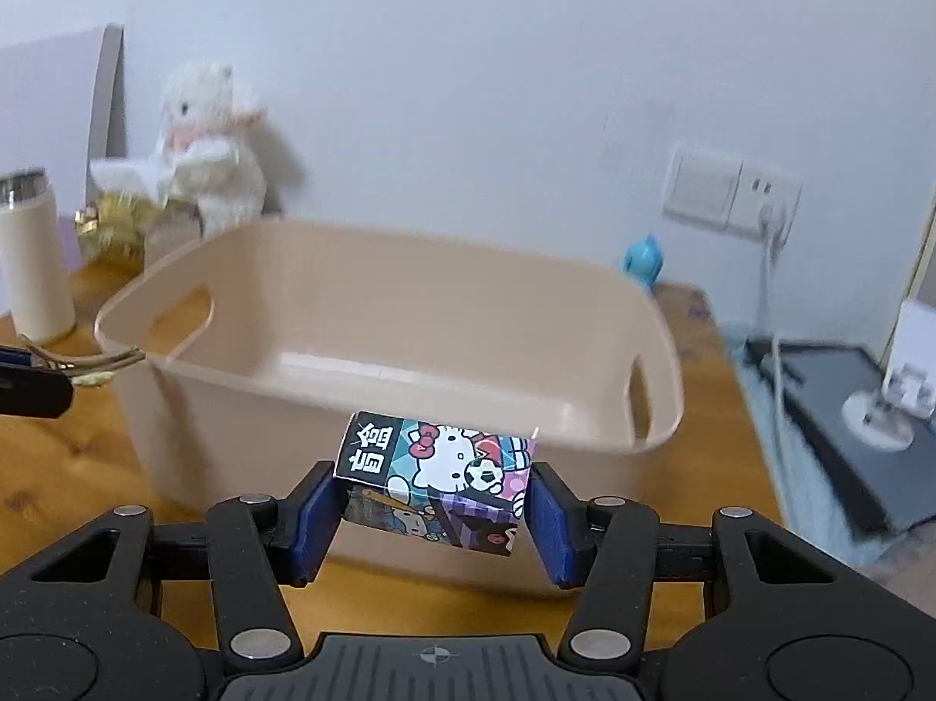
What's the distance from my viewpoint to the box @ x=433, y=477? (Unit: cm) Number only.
13.1

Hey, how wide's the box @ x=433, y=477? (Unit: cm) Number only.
2.9

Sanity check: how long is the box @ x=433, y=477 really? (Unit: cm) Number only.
4.5

